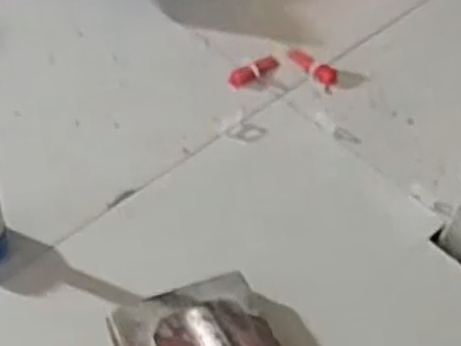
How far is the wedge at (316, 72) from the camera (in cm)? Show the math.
Opposite edges: (291, 49), (336, 86)
Actual size ≈ 8.2 cm
Size in the image = √((336 - 291)² + (86 - 49)²) = 58 px
Focal length ≈ 810 px
Depth = focal length × actual size / size in the image = 810 × 8.2 / 58 = 114.5 cm
